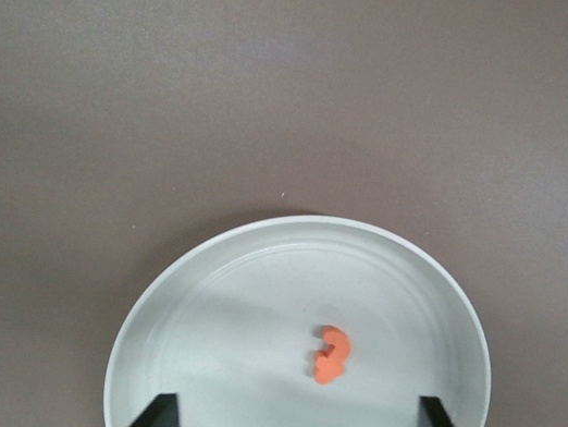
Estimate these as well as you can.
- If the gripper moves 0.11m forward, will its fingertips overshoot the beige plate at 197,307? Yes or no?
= yes
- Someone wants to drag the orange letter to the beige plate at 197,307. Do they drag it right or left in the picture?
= left
